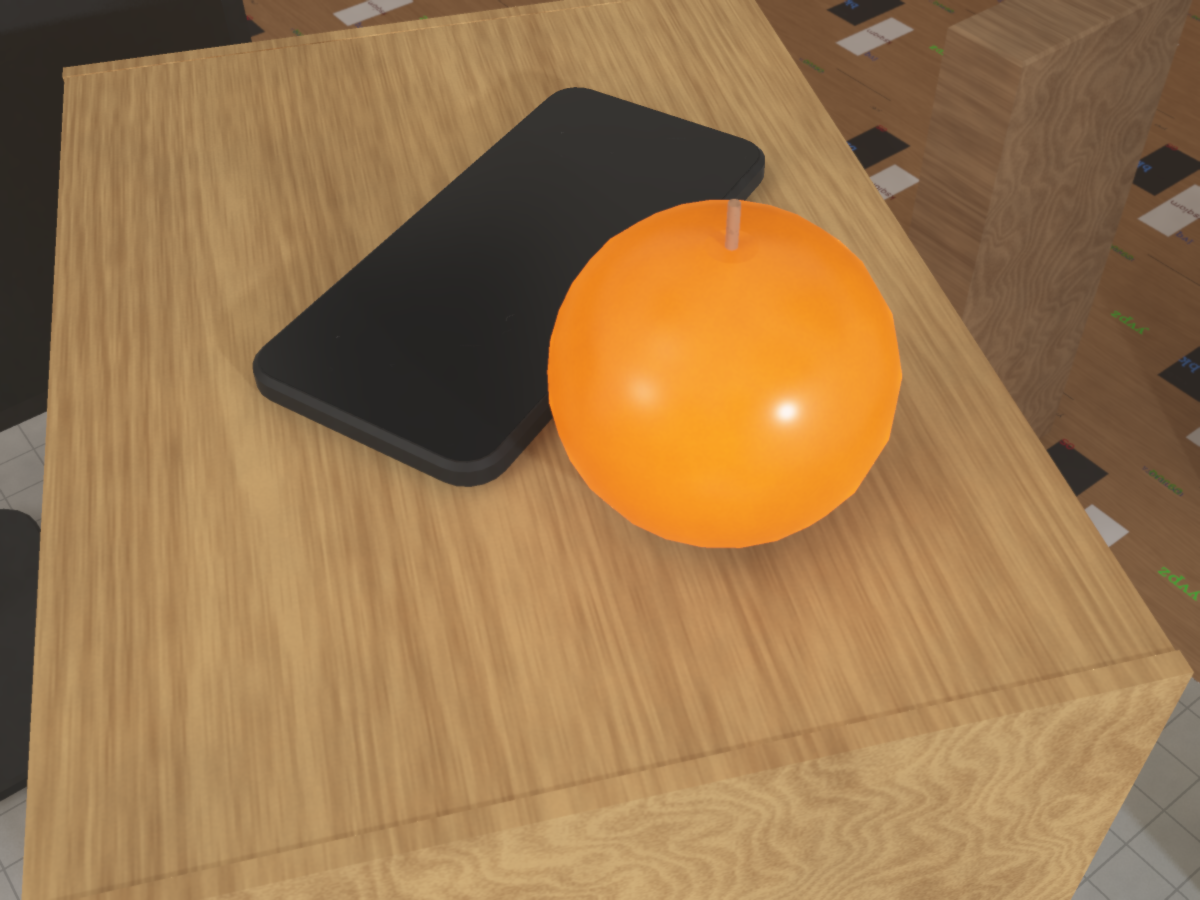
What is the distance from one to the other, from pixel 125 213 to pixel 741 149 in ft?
0.577

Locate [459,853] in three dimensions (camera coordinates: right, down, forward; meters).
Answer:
(-0.026, 0.076, 0.254)

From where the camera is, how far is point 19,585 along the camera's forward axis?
68.8 cm

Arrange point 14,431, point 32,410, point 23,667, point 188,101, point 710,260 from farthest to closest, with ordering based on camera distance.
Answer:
1. point 14,431
2. point 23,667
3. point 32,410
4. point 188,101
5. point 710,260

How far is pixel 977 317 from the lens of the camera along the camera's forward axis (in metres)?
1.633

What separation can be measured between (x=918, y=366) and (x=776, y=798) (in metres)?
0.121

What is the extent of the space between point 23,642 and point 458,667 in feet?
1.526

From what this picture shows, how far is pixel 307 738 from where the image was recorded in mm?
266

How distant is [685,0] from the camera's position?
0.461m

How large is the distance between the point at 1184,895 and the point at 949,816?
1.147 ft

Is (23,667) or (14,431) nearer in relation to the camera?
(23,667)

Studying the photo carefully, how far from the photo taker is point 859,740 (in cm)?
26.3

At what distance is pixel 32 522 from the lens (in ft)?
2.351

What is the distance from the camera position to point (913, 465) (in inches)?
12.33

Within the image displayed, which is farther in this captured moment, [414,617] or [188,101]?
[188,101]

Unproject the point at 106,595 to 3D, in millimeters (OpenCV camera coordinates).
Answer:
(-106, 31, 291)

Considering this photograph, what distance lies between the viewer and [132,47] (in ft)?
1.728

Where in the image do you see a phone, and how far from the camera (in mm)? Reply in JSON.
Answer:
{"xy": [490, 284], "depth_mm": 347}
